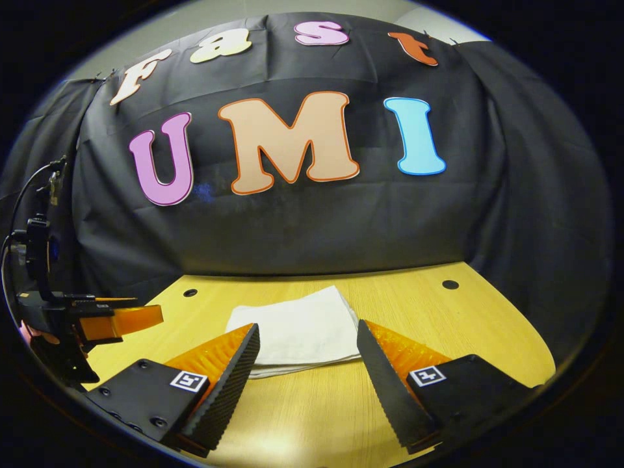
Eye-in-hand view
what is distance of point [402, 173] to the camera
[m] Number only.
0.543

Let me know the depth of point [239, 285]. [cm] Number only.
68.5

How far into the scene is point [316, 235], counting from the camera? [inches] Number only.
24.9

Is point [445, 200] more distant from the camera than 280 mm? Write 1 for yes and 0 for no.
1

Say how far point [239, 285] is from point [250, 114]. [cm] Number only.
63.7

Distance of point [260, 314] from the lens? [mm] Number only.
467

